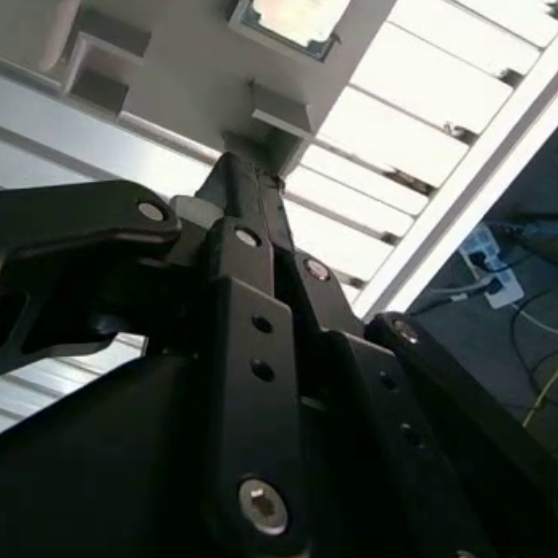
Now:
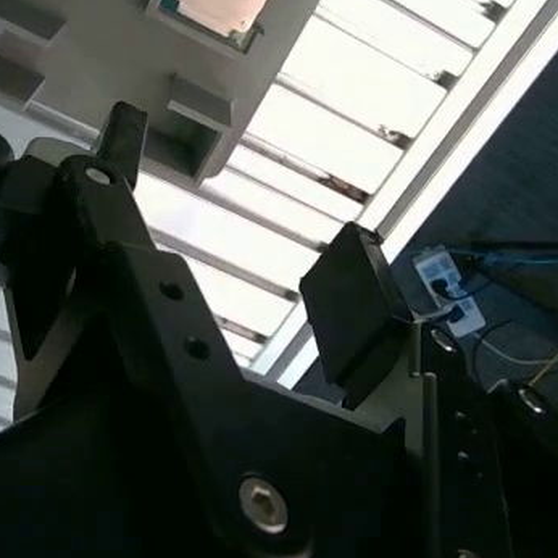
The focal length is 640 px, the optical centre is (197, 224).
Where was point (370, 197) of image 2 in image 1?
[435, 190]
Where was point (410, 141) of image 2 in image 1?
[475, 136]
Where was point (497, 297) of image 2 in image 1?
[536, 269]
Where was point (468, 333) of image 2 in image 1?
[506, 304]
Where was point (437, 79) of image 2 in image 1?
[503, 77]
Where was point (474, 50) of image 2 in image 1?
[540, 49]
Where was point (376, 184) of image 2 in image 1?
[441, 178]
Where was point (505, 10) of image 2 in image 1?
out of view
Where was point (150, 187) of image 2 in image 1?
hidden
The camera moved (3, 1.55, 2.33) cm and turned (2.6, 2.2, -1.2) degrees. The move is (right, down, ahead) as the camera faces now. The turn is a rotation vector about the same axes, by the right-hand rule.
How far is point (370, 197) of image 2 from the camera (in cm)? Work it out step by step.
Match in image 1: (435, 190)
Lens distortion: small
Without the rotation = (435, 190) rotated by (-2.6, -2.2, 1.2) degrees = (407, 224)
Disparity in x = 407 - 370 = 37 px
Pixels from centre = 407 - 197 = 210 px
Depth = (focal length * move right - pixels from centre * move ahead) / disparity = (640 * 3 - 210 * 2.33) / 37 = (1920 - 489.3) / 37 = 1430.7 / 37 = 38.7 cm
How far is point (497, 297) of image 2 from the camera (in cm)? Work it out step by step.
Match in image 1: (536, 269)
Lens distortion: small
Without the rotation = (536, 269) rotated by (-2.6, -2.2, 1.2) degrees = (505, 304)
Disparity in x = 505 - 497 = 8 px, too small to triangulate
Depth by eye ≈ 136.7 cm
